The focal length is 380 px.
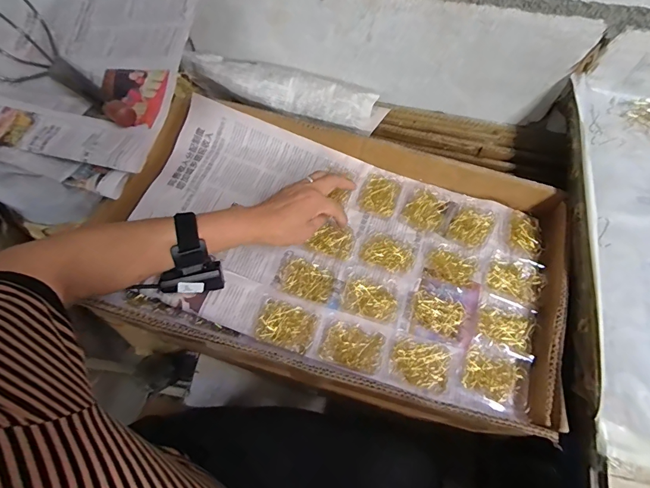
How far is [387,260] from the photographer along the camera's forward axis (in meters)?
0.504

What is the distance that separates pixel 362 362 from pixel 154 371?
0.808m

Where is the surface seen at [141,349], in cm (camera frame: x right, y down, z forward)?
(-48.7, 28.0, 100.5)

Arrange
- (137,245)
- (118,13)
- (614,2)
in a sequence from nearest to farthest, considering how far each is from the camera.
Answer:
(137,245) < (614,2) < (118,13)

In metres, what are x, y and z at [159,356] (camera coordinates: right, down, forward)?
(-0.455, 0.309, 1.044)

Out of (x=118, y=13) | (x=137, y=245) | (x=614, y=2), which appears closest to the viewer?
(x=137, y=245)

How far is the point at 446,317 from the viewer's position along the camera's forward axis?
47.1 cm

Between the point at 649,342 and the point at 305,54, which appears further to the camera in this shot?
the point at 305,54

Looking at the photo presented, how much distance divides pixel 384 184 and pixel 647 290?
0.337 meters

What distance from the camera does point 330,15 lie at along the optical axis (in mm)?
542

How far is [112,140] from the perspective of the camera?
0.479 meters

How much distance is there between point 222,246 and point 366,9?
14.96 inches

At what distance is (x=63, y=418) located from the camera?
24.6 cm

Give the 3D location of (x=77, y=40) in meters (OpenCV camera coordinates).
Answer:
(-0.374, -0.307, 0.571)

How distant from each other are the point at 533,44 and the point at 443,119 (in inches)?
6.54

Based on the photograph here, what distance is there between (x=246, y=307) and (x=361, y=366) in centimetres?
15.5

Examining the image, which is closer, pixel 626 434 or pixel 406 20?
pixel 626 434

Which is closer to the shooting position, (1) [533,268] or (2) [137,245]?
(2) [137,245]

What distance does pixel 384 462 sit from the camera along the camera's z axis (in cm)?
57.5

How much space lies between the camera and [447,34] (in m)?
0.530

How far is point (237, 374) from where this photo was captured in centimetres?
106.4

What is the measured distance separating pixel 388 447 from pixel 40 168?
2.041 feet

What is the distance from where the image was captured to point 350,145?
0.550 meters
